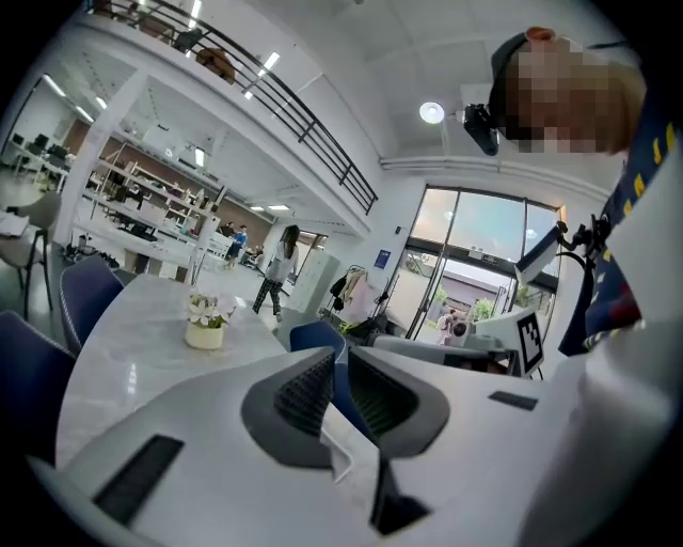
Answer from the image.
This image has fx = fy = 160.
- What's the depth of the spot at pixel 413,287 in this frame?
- 3.16 metres
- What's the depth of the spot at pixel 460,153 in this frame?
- 2.81 metres
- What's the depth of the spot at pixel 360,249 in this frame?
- 4.08 metres
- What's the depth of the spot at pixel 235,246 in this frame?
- 4.71 metres
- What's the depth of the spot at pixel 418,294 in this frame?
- 3.06 metres
